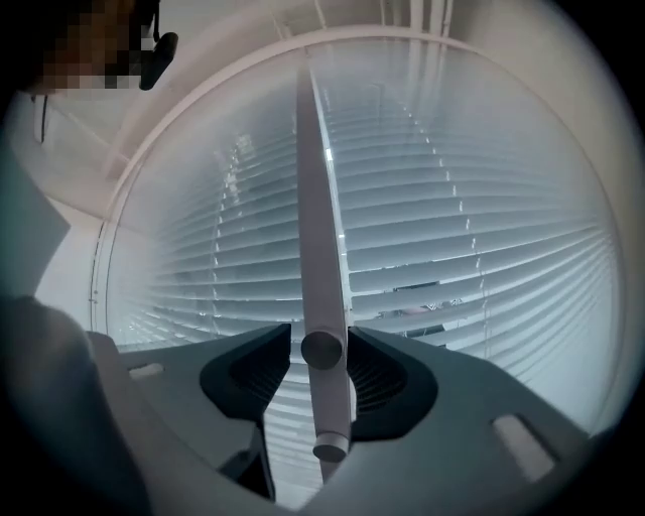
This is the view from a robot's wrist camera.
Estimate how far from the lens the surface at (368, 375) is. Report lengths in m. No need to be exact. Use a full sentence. From the lens, the surface at (368, 375) is about 0.07m away.
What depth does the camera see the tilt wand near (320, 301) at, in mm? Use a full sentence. The distance between the lens and the tilt wand near (320, 301) is 114mm.
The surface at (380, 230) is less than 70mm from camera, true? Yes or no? no
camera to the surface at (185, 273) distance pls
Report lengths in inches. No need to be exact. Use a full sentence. Looking through the camera, the surface at (185, 273) is about 9in away.
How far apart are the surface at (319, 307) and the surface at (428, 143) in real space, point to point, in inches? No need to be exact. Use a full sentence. The surface at (319, 307) and the surface at (428, 143) sit about 9in from each other.
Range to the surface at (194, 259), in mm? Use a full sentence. The z-distance from the camera to the surface at (194, 259) is 220mm.
